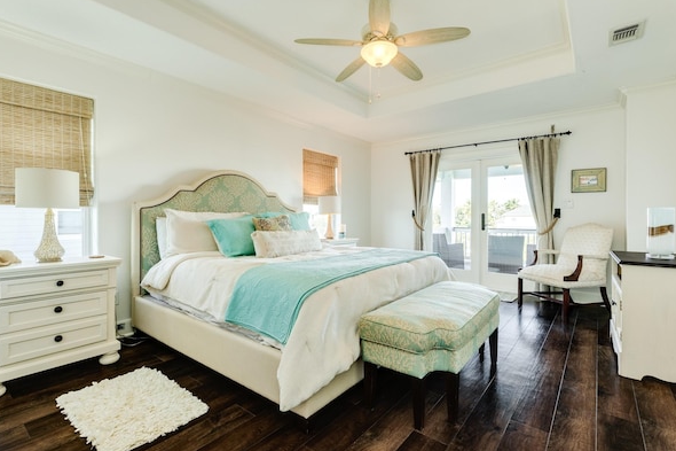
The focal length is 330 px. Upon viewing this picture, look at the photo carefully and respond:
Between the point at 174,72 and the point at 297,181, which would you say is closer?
the point at 174,72

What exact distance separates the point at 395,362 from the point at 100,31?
3.19m

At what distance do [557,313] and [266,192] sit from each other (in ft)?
12.4

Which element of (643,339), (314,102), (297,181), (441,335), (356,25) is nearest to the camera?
(441,335)

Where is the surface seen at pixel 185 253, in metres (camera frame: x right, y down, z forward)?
(-1.38, 0.25, 2.95)

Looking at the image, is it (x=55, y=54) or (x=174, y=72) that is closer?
(x=55, y=54)

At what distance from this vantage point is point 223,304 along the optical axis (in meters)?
2.16

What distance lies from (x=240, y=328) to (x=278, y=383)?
50cm

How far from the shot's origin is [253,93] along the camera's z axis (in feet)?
12.3

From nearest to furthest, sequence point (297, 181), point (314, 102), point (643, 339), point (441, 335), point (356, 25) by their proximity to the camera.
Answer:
point (441, 335)
point (643, 339)
point (356, 25)
point (314, 102)
point (297, 181)

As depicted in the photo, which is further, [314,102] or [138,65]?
[314,102]

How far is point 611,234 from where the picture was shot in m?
3.93

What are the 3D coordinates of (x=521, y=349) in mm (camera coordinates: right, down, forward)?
(1569, 1055, 2828)

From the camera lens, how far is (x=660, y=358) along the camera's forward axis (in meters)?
2.26

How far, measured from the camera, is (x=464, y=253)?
210 inches

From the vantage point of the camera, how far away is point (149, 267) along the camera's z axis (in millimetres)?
3059

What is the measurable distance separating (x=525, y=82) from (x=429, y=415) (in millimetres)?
3352

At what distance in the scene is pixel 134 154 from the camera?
3.09 m

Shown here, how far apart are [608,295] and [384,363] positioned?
3.95m

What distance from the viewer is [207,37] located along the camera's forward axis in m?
2.77

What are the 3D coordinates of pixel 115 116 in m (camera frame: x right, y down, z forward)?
(-2.03, -0.99, 2.95)

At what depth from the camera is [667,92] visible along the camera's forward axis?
11.2 feet

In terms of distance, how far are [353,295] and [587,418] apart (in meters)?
1.47
